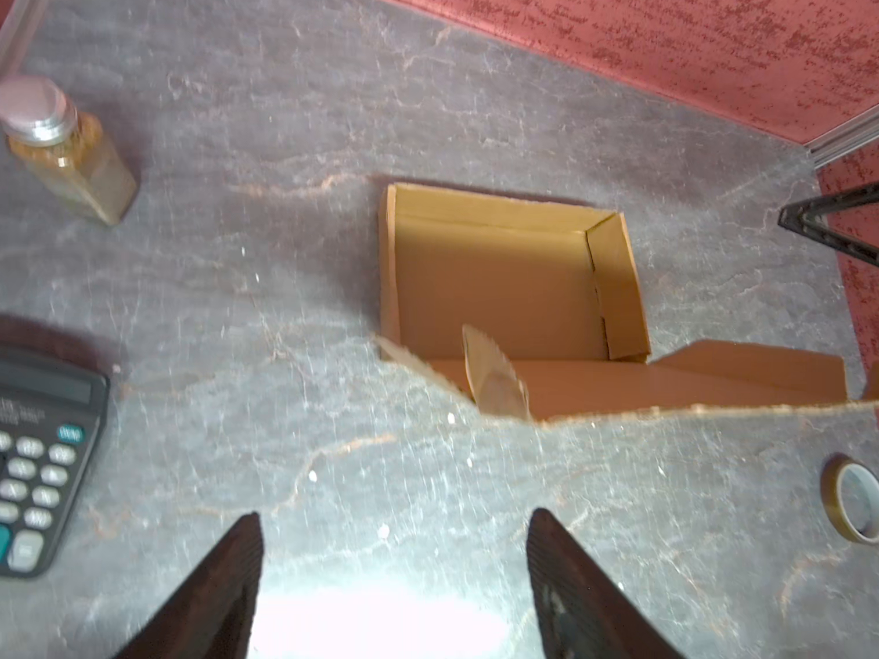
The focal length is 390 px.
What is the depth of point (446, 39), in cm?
53.4
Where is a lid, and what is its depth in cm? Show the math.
Location: (36, 112)
Endpoints: (8, 135), (57, 86)
Size in pixels = sqrt((57 - 8)^2 + (135 - 86)^2) = 69 px
True size: about 4.4 cm
Distance = focal length * true size / size in pixels = 390 * 4.4 / 69 = 24.9 cm
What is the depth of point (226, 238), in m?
0.389
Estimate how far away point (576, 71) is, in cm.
58.3
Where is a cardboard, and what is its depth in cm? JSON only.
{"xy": [512, 315], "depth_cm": 44.6}
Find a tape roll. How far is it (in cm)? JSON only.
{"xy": [841, 465], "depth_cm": 50.1}
